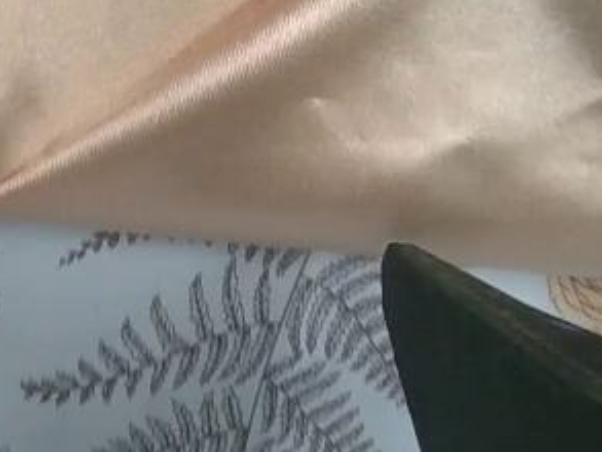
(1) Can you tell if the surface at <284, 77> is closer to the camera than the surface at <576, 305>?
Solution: yes
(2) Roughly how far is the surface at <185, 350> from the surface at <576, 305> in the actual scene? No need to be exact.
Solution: 4 inches
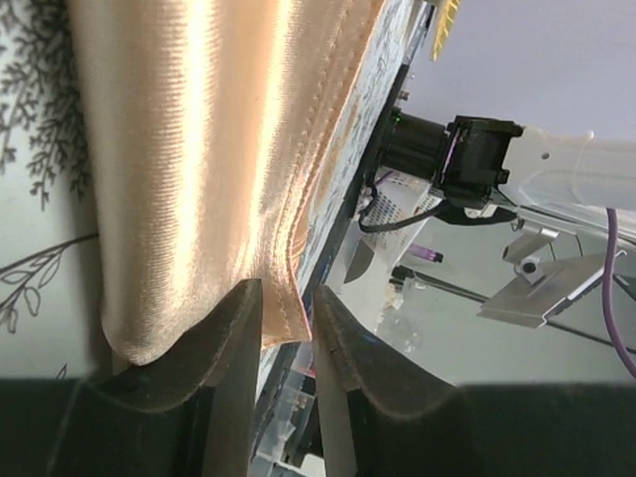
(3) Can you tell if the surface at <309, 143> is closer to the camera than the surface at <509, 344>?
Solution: yes
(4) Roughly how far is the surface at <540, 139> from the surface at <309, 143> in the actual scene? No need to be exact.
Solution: 15 inches
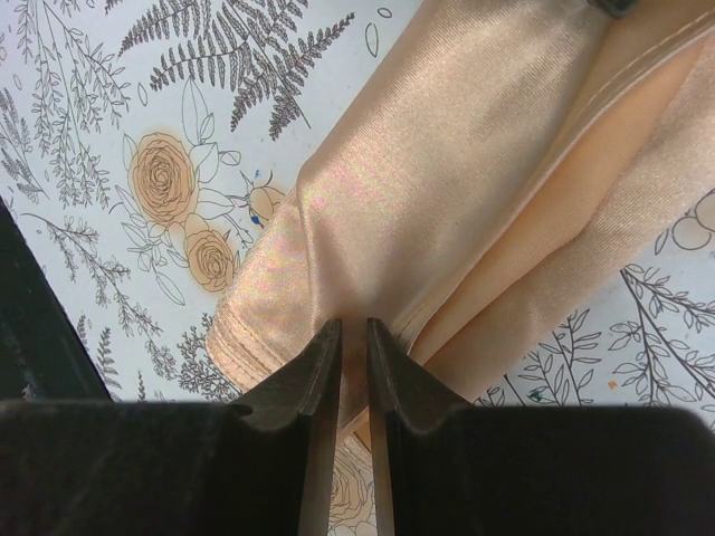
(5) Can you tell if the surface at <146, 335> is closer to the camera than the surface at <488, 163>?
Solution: no
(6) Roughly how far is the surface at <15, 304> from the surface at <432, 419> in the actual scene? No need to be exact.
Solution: 12 inches
